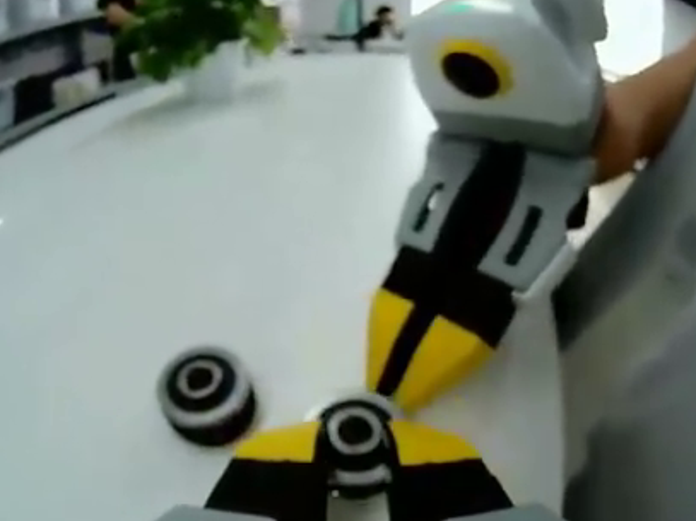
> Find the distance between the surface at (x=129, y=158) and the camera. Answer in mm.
425mm
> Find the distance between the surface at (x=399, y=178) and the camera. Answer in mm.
343mm
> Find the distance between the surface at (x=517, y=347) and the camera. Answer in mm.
176mm
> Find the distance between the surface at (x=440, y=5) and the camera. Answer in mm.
104mm
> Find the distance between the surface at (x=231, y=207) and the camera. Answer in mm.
297mm
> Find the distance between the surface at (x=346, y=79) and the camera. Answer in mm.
862mm
